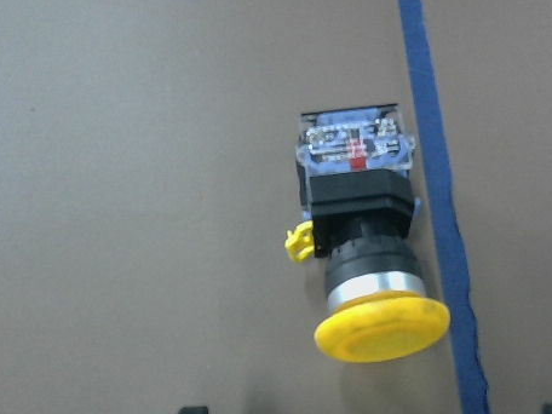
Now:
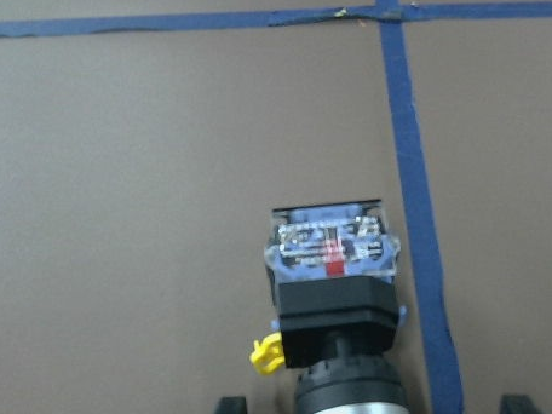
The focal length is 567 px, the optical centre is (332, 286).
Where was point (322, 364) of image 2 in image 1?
[349, 243]
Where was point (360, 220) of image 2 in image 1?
[379, 122]
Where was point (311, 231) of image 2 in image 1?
[336, 132]
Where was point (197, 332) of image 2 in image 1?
[234, 229]
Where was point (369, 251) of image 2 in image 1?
[388, 148]
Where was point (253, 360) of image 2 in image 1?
[287, 246]
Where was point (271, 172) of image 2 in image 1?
[294, 88]
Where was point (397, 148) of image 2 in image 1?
[409, 64]
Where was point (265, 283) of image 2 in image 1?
[295, 185]
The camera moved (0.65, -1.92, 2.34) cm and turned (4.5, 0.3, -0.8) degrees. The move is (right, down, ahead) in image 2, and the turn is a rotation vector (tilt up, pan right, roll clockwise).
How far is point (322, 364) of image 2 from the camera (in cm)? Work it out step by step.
Same point in image 1: (349, 243)
Lens distortion: small
Corrected for the turn = (349, 243) rotated by (-4.5, -0.3, 0.8) degrees = (346, 288)
Parallax in y = 288 - 364 = -76 px
Pixels from centre = 288 - 286 = 2 px
Depth = (focal length * move down - pixels from centre * move ahead) / parallax = (567 * (-1.92) - 2 * 2.34) / (-76) = (-1088.64 - 4.68) / (-76) = -1093.32 / (-76) = 14.4 cm
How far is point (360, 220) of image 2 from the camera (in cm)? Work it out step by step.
Same point in image 1: (379, 122)
Lens distortion: small
Corrected for the turn = (379, 122) rotated by (-4.5, -0.3, 0.8) degrees = (377, 170)
Parallax in y = 170 - 220 = -50 px
Pixels from centre = 170 - 286 = -116 px
Depth = (focal length * move down - pixels from centre * move ahead) / parallax = (567 * (-1.92) - (-116) * 2.34) / (-50) = (-1088.64 - (-271.44)) / (-50) = -817.2 / (-50) = 16.3 cm
